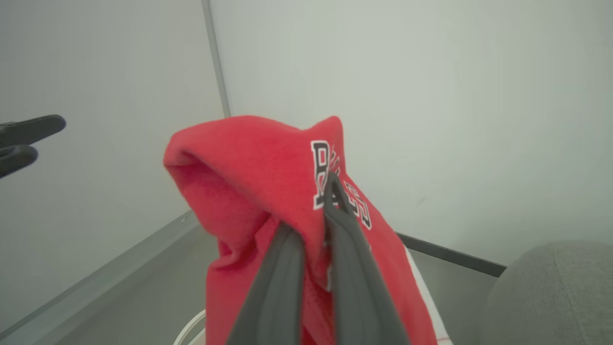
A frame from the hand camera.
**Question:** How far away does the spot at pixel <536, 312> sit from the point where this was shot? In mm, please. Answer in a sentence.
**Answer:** The z-distance from the camera to the spot at pixel <536, 312> is 320 millimetres.

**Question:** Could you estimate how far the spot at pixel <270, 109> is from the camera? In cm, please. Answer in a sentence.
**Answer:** Measured from the camera, the spot at pixel <270, 109> is 87.8 centimetres away.

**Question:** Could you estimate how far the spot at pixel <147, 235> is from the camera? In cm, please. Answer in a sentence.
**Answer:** The spot at pixel <147, 235> lies at roughly 80.0 centimetres from the camera.

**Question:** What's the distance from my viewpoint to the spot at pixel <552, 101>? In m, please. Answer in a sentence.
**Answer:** The estimated depth of the spot at pixel <552, 101> from the camera is 0.477 metres.

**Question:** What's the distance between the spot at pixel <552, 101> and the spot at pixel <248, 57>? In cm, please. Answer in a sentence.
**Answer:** The segment joining the spot at pixel <552, 101> and the spot at pixel <248, 57> has a length of 85.7 centimetres.

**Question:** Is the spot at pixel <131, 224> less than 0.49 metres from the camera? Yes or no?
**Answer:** No.

